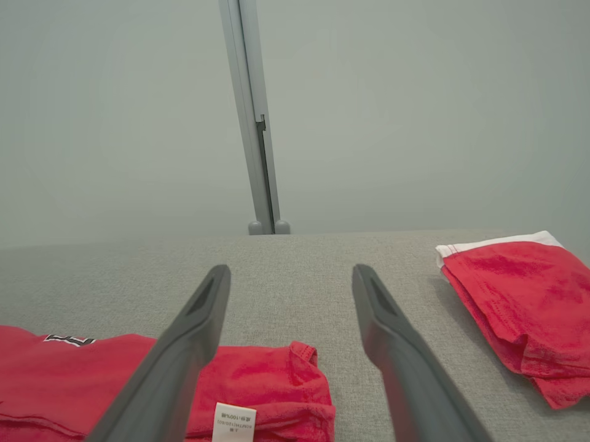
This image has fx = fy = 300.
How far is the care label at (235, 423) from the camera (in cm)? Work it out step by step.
Actual span ≈ 2.6 cm
Edges: (213, 421), (254, 426)
Apparent span = √((254 − 213)² + (426 − 421)²) = 41 px
Depth = focal length × actual span / apparent span = 300 × 2.6 / 41 = 19.0 cm
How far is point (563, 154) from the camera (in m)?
0.63
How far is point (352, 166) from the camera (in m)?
0.71
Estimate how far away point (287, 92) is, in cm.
65.8
